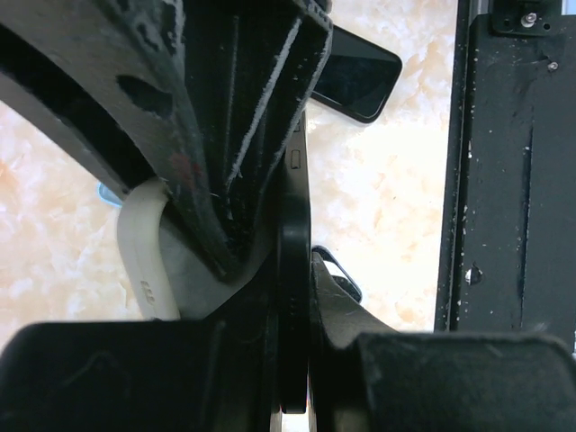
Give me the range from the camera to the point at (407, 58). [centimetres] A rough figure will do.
36 cm.
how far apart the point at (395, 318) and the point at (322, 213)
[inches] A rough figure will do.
Around 5 in.
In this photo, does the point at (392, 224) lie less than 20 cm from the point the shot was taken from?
No.
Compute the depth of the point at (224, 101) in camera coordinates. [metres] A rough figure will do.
Looks like 0.08 m.
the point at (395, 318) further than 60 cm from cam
No.
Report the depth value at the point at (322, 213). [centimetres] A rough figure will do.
35 cm from the camera.
